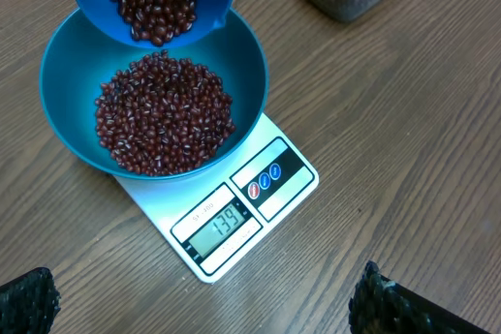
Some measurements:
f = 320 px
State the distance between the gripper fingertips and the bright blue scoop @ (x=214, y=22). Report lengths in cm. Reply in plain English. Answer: The gap from the gripper tips to the bright blue scoop @ (x=214, y=22) is around 15.6 cm.
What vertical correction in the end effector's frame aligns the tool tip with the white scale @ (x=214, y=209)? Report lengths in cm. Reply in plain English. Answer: The gripper's vertical error to the white scale @ (x=214, y=209), expressed in its own frame, is 8.3 cm down.
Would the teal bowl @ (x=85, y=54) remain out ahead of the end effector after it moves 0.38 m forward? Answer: No
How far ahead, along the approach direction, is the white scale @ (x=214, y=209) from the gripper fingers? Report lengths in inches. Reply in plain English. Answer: Along where the gripper points, the separation between its tips and the white scale @ (x=214, y=209) is 6.9 in.
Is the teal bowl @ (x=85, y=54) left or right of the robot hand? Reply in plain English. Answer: Aligning the TCP with the teal bowl @ (x=85, y=54) requires a shift to the left.
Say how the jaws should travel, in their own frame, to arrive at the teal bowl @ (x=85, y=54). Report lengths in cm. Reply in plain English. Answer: The hand-frame displacement from the fingertips to the teal bowl @ (x=85, y=54) is 10.7 cm left, 4.7 cm up and 21.4 cm forward.
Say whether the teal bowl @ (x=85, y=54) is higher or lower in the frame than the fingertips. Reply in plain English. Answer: In the frame, the teal bowl @ (x=85, y=54) appears higher than the fingertips.
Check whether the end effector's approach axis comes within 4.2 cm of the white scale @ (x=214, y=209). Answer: No
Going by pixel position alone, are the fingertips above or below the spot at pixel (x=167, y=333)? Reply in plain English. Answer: The fingertips appear above the spot at pixel (x=167, y=333) in the photo.
